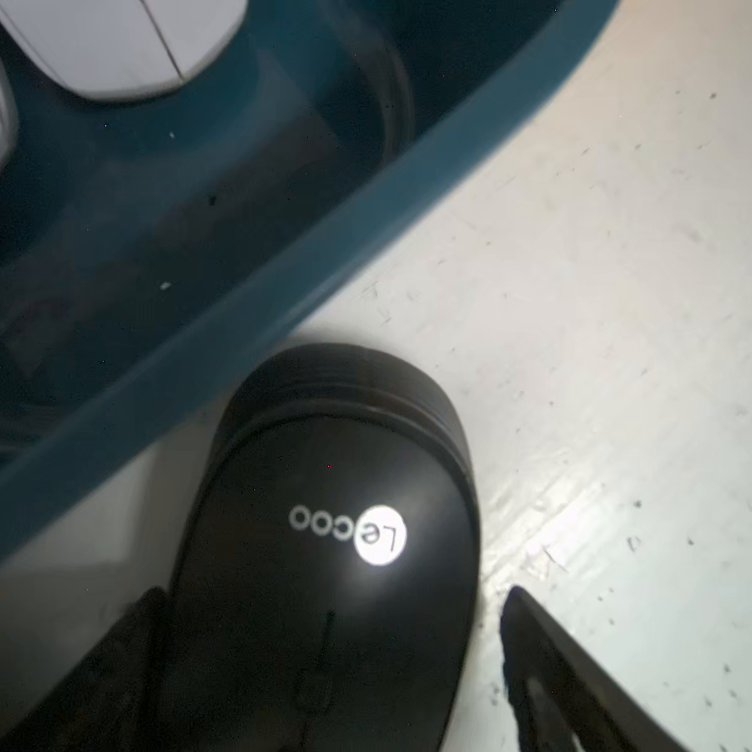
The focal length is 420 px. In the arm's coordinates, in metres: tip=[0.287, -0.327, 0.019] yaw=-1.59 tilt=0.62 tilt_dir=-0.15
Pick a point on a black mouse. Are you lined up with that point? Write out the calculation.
Black mouse: pixel (333, 553)
Spot straight below the gripper: (330, 596)
Offset right in the picture: about -0.002 m
Offset up in the picture: about 0.017 m
Picture right, in the arm's axes = (cos(yaw), sin(yaw)) = (cos(-1.59), sin(-1.59)) = (-0.019, -1.000)
Picture up, in the arm's axes = (-sin(yaw), cos(yaw)) = (1.000, -0.019)
Move = offset right * picture right + offset up * picture up = -0.002 * (-0.019, -1.000) + 0.017 * (1.000, -0.019) = (0.017, 0.002) m
Goal = tip + move = (0.287, -0.327) + (0.017, 0.002) = (0.304, -0.325) m
Distance to move = sqrt(0.017^2 + 0.002^2) = 0.017 m
Lined up (within 0.02 m)? 0.017 < 0.02, so yes
